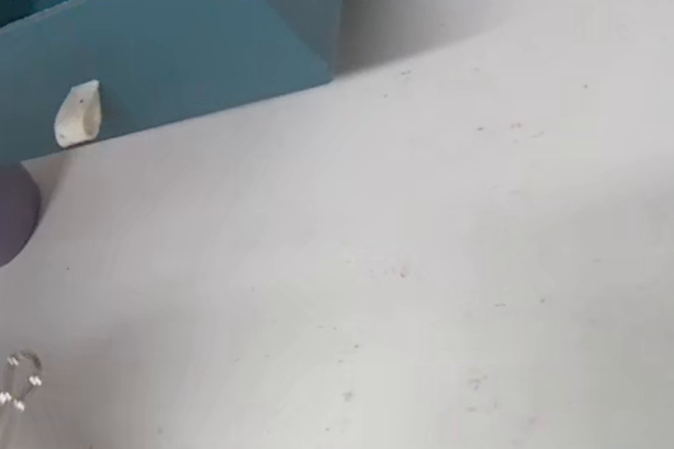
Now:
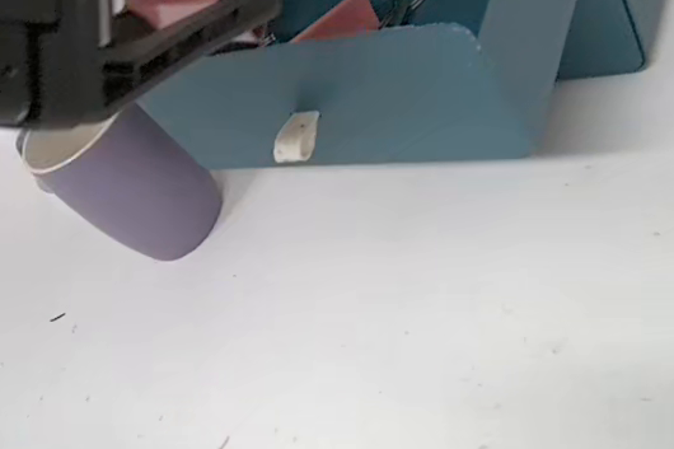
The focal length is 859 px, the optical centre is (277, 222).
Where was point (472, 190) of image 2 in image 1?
[292, 121]
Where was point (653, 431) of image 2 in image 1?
[509, 336]
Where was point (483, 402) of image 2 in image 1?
[341, 345]
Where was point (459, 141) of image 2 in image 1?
[254, 79]
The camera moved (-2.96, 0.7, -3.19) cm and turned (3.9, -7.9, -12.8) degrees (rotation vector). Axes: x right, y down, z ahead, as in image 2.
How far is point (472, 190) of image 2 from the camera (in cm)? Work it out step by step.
In image 1: (292, 121)
Lens distortion: small, but non-square pixels can throw off triangulation
Depth ≈ 43.6 cm
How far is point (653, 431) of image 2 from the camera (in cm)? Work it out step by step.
In image 1: (509, 336)
Lens distortion: small, but non-square pixels can throw off triangulation
Depth ≈ 32.0 cm
